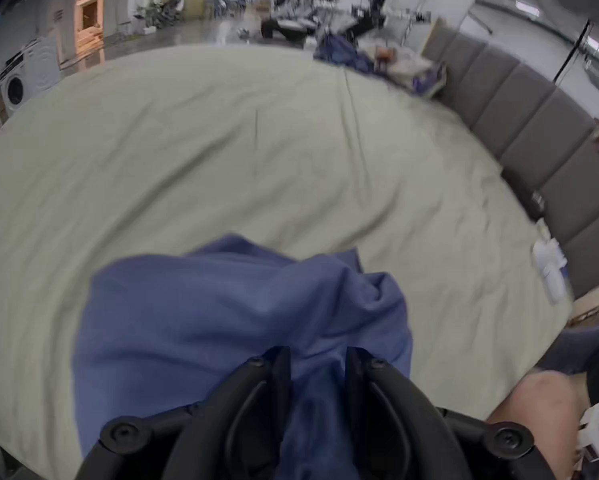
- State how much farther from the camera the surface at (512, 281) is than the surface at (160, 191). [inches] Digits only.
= 1.3
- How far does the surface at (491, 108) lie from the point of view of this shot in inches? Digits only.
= 18.6
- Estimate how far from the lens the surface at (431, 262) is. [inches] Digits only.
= 8.6
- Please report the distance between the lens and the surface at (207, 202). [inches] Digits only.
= 8.1
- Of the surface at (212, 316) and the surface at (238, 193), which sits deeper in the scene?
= surface at (238, 193)
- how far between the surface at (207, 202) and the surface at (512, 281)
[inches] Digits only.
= 16.4
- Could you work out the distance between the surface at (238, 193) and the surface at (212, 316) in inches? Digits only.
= 5.2
